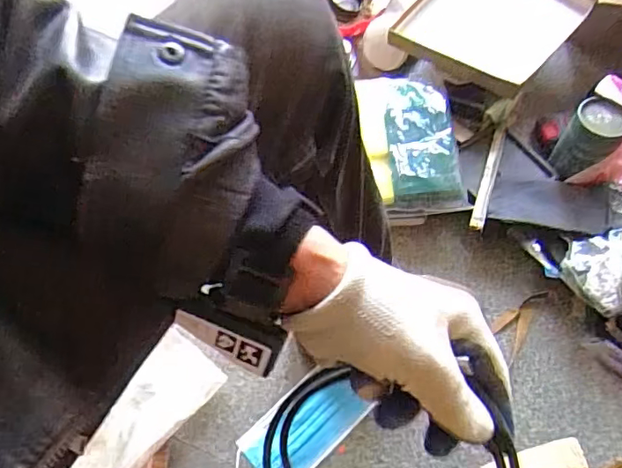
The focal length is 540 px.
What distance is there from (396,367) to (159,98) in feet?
0.594

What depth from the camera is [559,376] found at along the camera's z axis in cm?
70.1

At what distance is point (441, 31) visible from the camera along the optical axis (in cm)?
86.6

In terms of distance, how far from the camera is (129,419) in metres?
0.667

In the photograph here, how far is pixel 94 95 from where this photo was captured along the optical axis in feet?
0.850

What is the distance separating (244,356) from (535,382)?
52.3 centimetres

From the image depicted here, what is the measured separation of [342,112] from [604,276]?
1.610ft

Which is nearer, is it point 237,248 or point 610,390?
point 237,248

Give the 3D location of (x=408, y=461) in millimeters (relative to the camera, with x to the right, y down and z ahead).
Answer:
(122, 285, 666)

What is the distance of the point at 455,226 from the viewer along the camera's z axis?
75.4 centimetres

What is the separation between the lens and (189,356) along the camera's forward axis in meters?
0.709

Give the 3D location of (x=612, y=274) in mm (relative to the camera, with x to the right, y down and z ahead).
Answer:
(387, 52, 688)

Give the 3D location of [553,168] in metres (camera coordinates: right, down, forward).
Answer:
(0.350, -0.094, 0.776)

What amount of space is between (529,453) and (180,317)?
18.57 inches

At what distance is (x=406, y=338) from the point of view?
272 millimetres

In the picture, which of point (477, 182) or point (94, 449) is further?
point (477, 182)

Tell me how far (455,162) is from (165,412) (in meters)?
0.517

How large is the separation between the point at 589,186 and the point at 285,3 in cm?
58.6

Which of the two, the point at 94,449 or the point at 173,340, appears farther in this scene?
the point at 173,340

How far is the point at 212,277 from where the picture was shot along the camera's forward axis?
0.292 m

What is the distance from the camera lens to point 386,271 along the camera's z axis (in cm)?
29.2

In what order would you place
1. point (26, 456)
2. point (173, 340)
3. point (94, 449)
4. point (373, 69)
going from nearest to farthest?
point (26, 456) < point (94, 449) < point (173, 340) < point (373, 69)

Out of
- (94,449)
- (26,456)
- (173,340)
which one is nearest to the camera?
(26,456)
